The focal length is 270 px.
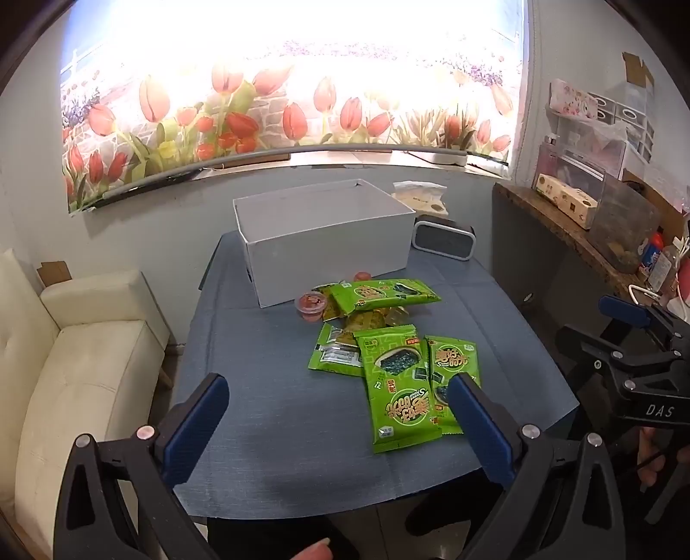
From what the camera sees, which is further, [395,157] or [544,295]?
[544,295]

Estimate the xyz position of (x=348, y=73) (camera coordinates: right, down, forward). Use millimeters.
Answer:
(19, -548, 475)

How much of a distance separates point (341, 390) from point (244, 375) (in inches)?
4.99

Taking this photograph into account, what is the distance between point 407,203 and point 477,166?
502mm

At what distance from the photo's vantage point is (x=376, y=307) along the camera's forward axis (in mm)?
332

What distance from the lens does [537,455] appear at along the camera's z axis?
51mm

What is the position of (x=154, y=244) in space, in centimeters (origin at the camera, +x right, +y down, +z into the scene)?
(-59.2, -17.1, 67.9)

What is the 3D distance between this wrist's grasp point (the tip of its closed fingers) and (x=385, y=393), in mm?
168

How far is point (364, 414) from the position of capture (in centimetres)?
28.8

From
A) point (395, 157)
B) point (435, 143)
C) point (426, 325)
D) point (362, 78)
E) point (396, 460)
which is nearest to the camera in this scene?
point (396, 460)

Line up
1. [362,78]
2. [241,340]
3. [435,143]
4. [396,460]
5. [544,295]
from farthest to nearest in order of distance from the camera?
[544,295], [435,143], [362,78], [241,340], [396,460]

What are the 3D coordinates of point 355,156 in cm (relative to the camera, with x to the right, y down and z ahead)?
(4.6, -43.6, 73.4)

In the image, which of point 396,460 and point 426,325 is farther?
point 426,325

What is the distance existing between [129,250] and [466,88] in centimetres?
118.1

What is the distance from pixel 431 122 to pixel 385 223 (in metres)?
0.47

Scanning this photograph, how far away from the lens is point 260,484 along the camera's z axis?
21.8cm

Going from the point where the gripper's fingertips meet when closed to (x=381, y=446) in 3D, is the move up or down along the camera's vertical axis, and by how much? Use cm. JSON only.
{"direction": "down", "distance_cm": 12.4}

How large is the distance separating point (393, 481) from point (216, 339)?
0.30m

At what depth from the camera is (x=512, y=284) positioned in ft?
3.54

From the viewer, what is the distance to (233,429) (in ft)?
0.86

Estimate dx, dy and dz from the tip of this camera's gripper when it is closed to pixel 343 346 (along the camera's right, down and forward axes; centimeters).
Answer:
(0.5, 2.9, 21.0)

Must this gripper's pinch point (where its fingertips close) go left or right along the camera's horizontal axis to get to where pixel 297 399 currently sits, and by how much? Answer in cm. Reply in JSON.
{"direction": "left", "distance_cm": 5.2}

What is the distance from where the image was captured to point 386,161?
69.8cm

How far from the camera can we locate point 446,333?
38.1cm

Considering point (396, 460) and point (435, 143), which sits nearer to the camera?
point (396, 460)

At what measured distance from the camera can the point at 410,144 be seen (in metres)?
0.65

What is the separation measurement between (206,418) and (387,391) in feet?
0.74
